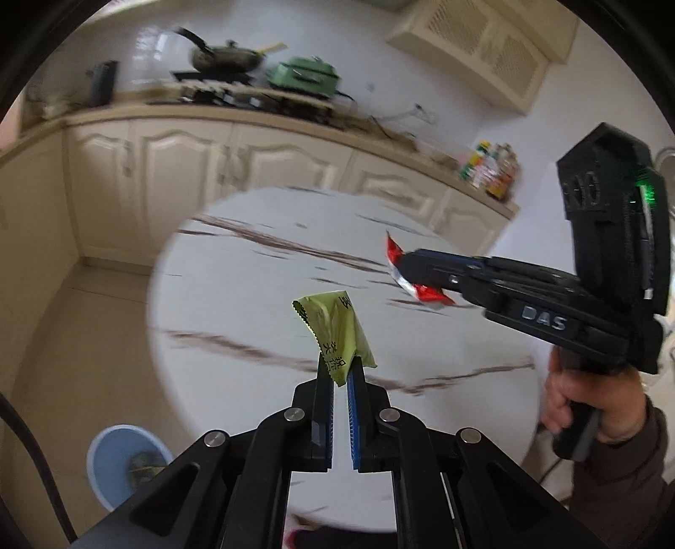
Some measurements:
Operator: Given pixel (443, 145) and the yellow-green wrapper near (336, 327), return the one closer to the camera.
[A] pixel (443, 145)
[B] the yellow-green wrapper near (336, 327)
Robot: B
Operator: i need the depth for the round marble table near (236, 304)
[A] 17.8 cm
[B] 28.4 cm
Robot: B
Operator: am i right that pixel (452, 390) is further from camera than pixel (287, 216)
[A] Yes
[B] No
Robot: B
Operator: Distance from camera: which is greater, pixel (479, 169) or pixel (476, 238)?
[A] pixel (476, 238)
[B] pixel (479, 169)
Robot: A
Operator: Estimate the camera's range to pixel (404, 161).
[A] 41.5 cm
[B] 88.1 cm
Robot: B
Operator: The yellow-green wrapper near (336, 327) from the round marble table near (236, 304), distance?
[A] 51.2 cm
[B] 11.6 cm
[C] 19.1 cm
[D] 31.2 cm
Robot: C
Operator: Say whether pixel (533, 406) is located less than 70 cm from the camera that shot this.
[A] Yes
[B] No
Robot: A
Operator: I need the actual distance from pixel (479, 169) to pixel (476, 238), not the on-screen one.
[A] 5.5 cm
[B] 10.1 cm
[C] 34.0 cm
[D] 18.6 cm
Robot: C
